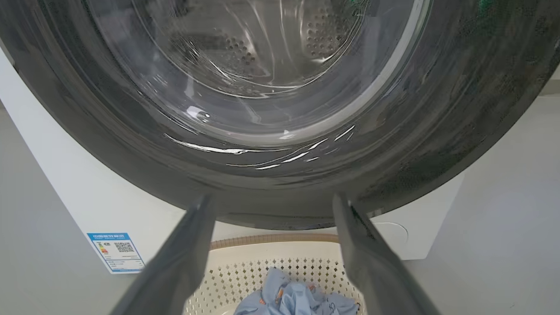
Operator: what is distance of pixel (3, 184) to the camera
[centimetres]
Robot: Around 77.6 centimetres.
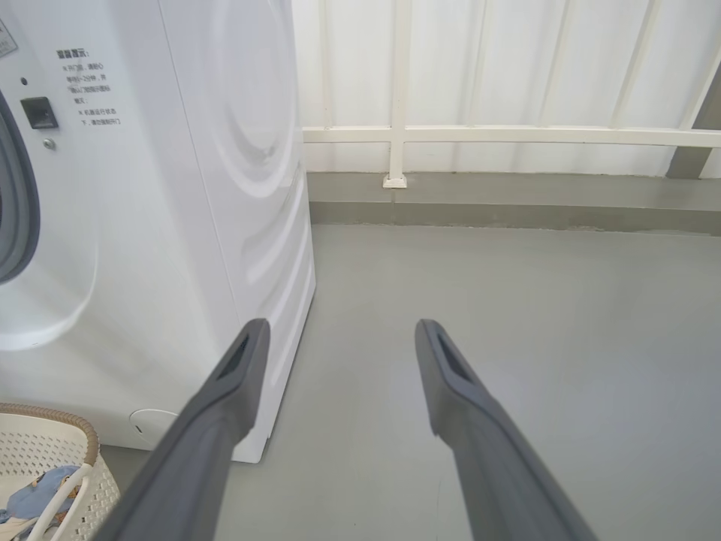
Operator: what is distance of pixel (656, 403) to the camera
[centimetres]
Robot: Around 57.6 centimetres.
